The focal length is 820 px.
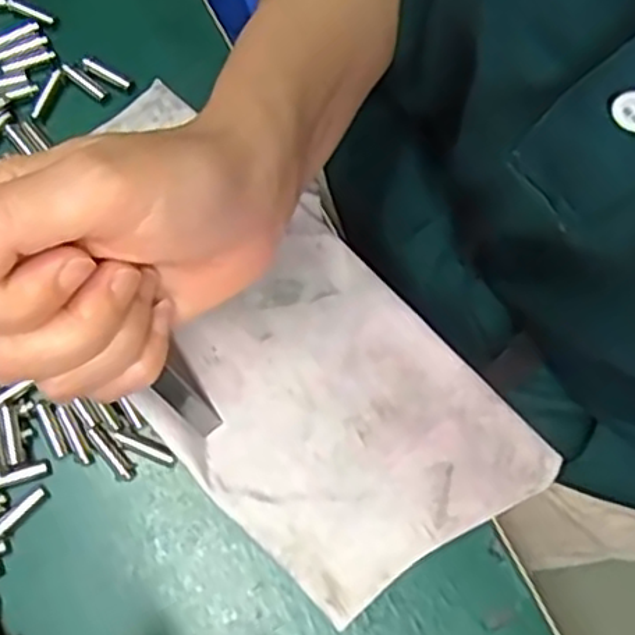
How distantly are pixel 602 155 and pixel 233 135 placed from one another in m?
0.094

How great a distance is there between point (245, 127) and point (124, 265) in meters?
0.054

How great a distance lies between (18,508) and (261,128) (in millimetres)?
148

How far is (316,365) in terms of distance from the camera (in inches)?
11.13

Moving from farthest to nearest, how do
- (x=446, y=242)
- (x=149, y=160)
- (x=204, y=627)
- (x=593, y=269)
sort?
(x=446, y=242) > (x=204, y=627) > (x=593, y=269) > (x=149, y=160)

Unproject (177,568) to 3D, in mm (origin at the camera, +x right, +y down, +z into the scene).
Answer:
(-47, 81, 273)

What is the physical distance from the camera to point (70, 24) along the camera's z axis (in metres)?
0.300

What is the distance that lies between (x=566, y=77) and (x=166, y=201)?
0.327 feet

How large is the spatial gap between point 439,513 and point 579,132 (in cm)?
13.1

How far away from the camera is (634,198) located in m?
0.202

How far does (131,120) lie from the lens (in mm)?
292

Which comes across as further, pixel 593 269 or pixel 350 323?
pixel 350 323

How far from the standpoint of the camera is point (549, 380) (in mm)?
396

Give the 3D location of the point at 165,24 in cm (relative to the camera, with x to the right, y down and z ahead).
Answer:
(-5.9, -11.4, 30.4)

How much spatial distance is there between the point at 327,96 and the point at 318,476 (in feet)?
0.411

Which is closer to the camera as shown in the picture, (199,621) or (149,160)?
(149,160)

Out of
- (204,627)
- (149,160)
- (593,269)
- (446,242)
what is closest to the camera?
(149,160)

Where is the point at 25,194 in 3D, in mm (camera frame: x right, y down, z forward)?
(-69, -29, 185)

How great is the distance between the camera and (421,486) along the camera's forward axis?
10.93 inches

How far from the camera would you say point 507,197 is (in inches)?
10.36

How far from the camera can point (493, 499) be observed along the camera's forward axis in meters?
0.278

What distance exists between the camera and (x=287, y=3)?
26.8cm
